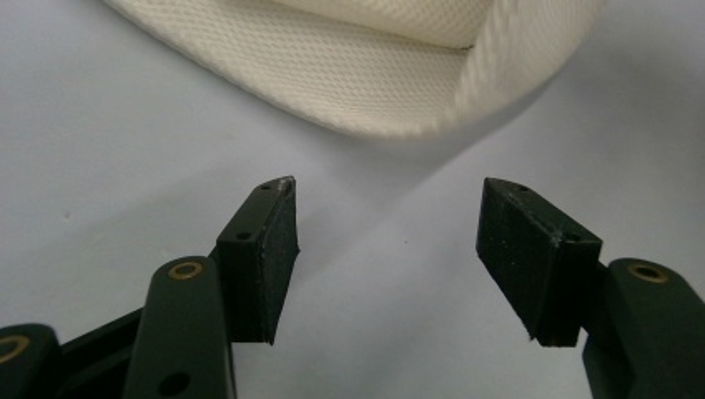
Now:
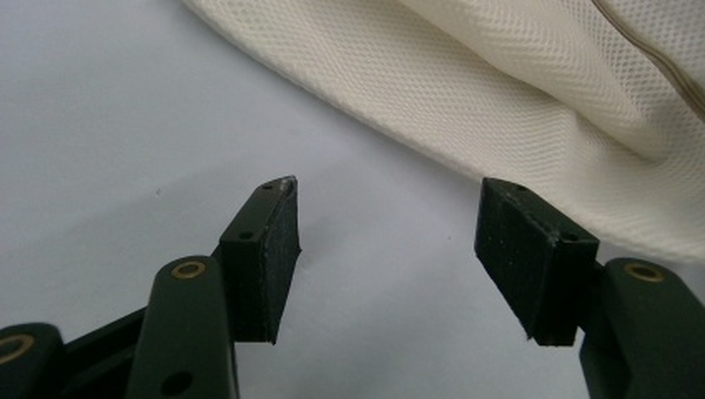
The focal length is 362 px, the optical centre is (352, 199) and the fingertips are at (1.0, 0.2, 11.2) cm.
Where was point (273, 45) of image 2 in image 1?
[201, 39]
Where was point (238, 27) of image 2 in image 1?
[161, 20]
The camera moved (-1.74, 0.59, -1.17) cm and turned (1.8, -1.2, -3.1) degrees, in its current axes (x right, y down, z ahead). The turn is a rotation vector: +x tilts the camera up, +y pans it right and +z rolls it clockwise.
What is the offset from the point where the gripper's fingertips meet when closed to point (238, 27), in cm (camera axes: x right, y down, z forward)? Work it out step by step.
Same point in image 1: (161, 20)
Lens distortion: small
Without the rotation = (161, 20) rotated by (-1.8, 1.2, 3.1) degrees = (183, 26)
Disparity in x = 183 - 238 = -55 px
Pixels from centre = 183 - 352 = -169 px
Depth = (focal length × move right - pixels from centre × move ahead) / disparity = (362 × (-1.74) - (-169) × (-1.17)) / (-55) = (-629.88 - 197.73) / (-55) = -827.61 / (-55) = 15.0 cm
Right of the camera = (x - centre x) × depth / focal length = (238 - 352) × 15.0 / 362 = -4.7 cm
Down from the camera = (y - centre y) × depth / focal length = (27 - 199) × 15.0 / 362 = -7.1 cm
Offset = (right, down, depth) - fingertips = (-4.7, -7.1, 15.0) - (1.0, 0.2, 11.2) = (-5.7, -7.3, 3.8) cm
Between the fingers? no
